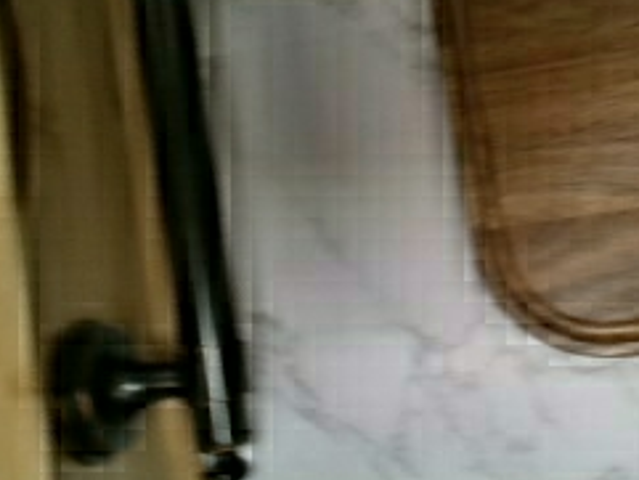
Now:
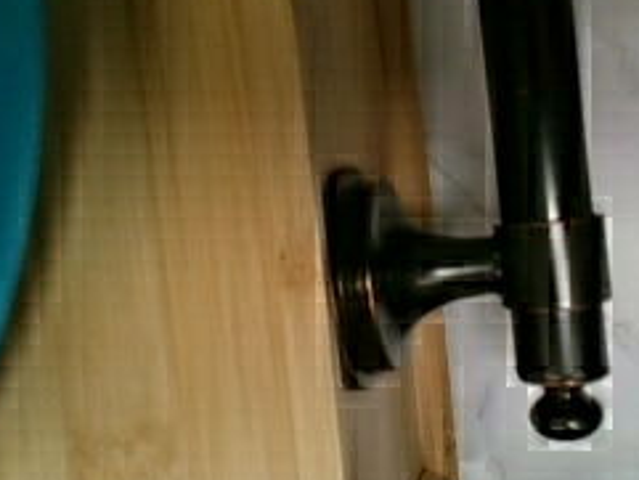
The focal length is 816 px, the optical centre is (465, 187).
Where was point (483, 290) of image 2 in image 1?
[172, 394]
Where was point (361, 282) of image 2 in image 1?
[75, 394]
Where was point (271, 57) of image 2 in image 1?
[5, 266]
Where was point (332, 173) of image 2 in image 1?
[62, 327]
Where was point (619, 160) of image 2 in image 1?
[319, 298]
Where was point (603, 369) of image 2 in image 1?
[244, 439]
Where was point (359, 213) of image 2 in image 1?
[81, 350]
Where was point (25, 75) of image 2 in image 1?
out of view
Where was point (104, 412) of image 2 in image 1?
out of view
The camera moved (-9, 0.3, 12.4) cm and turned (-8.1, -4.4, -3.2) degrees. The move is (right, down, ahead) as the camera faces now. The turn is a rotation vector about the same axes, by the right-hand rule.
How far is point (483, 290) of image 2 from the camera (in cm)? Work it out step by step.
In image 1: (172, 394)
Lens distortion: small
With the camera's turn undone = (172, 394) rotated by (8.1, 4.4, 3.2) degrees = (240, 257)
Parallax in x = 240 - 483 = -243 px
Pixels from centre = 240 - 465 = -225 px
Depth = (focal length * move right - pixels from centre * move ahead) / parallax = (816 * (-9) - (-225) * 12.4) / (-243) = (-7344 - (-2790)) / (-243) = -4554 / (-243) = 18.7 cm
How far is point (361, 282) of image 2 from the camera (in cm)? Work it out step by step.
In image 1: (75, 394)
Lens distortion: small
With the camera's turn undone = (75, 394) rotated by (8.1, 4.4, 3.2) degrees = (150, 251)
Parallax in x = 150 - 361 = -211 px
Pixels from centre = 150 - 465 = -315 px
Depth = (focal length * move right - pixels from centre * move ahead) / parallax = (816 * (-9) - (-315) * 12.4) / (-211) = (-7344 - (-3906)) / (-211) = -3438 / (-211) = 16.3 cm
